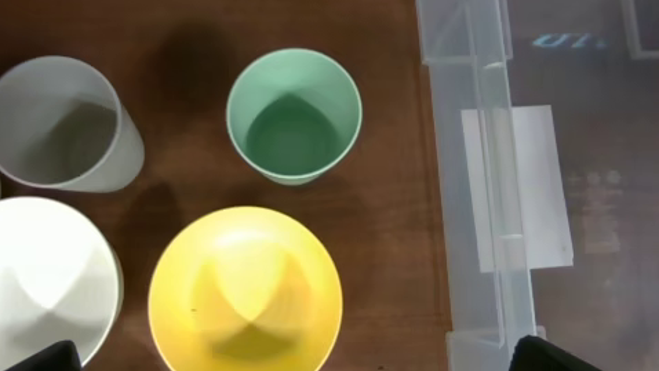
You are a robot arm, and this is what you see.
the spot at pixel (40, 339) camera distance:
0.295 m.
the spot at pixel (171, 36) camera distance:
0.347 m.
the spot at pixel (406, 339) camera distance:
0.323 m.
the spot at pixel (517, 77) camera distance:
0.367 m.
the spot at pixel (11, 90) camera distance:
0.249 m.
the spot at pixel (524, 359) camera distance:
0.092 m.
